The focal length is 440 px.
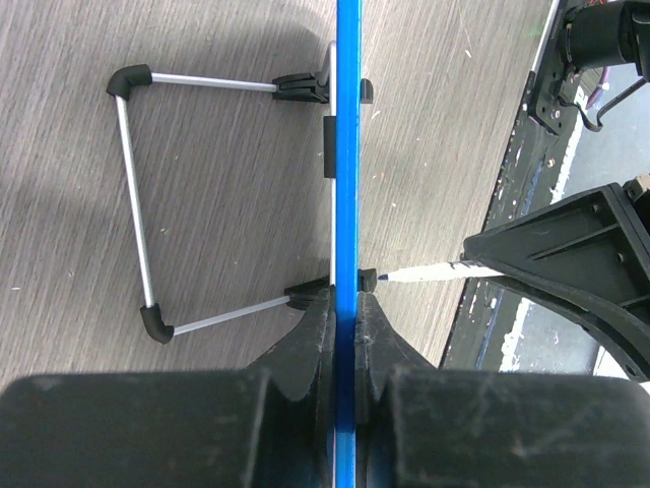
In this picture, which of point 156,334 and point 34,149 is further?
point 156,334

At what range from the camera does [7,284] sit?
23.3 centimetres

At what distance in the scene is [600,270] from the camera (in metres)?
0.222

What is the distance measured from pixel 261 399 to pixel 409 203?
360mm

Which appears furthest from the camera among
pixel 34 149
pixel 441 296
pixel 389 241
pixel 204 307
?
pixel 441 296

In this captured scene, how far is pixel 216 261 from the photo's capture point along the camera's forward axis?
29.4cm

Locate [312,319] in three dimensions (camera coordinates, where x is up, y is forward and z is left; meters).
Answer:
(-0.020, 0.114, 0.003)

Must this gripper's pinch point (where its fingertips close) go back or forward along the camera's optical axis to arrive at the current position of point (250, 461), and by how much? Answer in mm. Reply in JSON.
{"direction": "back", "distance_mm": 116}

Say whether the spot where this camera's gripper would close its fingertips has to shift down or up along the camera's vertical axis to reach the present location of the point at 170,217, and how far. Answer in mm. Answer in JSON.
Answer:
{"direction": "up", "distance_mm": 35}

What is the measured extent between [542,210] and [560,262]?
0.030 meters

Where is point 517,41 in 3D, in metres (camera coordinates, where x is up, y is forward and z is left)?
(0.204, 0.429, -0.194)

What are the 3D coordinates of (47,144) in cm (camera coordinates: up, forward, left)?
(5.1, 23.2, 14.2)

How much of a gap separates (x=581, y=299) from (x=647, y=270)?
1.29 inches

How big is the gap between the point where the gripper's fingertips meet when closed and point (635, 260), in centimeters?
16.1

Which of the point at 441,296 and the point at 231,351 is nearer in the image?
the point at 231,351

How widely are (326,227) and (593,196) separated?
0.182 metres

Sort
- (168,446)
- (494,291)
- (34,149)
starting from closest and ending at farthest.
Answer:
(168,446) < (34,149) < (494,291)

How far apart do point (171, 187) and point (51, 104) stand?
72 millimetres

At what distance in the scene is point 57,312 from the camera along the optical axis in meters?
0.248

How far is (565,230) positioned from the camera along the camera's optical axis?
0.234 metres

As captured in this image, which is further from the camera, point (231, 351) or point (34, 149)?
point (231, 351)

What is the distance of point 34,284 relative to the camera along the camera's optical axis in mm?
239

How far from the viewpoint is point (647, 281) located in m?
0.205

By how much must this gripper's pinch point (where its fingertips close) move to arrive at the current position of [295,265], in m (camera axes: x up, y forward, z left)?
(0.003, 0.180, 0.028)

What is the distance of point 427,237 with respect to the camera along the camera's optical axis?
0.404 m

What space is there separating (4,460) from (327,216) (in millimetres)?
309

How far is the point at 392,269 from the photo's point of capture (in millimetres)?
387
